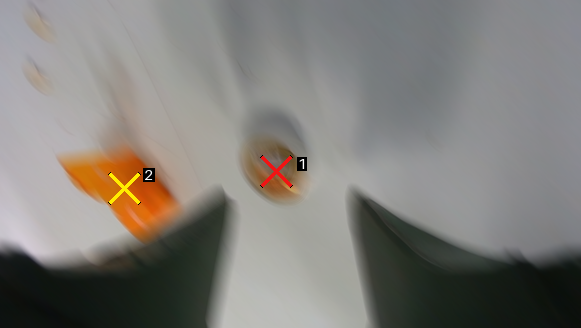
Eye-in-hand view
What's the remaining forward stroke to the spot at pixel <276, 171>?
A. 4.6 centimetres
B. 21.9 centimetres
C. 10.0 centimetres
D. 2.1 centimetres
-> D
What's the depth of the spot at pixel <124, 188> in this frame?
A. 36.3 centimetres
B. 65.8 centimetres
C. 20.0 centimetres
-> C
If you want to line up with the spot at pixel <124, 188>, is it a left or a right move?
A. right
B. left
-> B
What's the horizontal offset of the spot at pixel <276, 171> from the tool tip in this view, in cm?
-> 0.9 centimetres left
